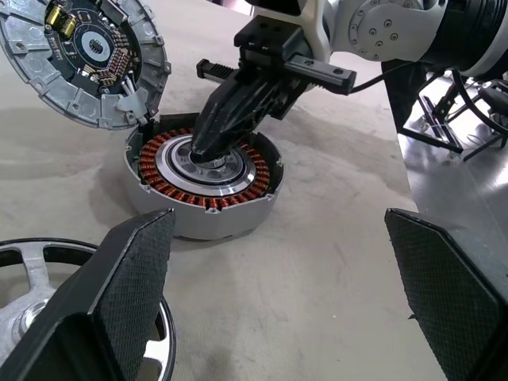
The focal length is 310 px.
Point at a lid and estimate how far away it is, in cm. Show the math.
Position in the image: (78, 51)
Opposite edges: (12, 64), (170, 64)
Span in the image = 170 - 12 = 158 px
Actual span: about 8.7 cm
Distance from the camera = focal length * actual span / span in the image = 310 * 8.7 / 158 = 17.1 cm
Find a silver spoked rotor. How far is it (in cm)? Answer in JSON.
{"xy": [36, 252], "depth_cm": 11.6}
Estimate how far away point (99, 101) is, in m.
0.168
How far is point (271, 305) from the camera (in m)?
0.160
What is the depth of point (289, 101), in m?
0.227
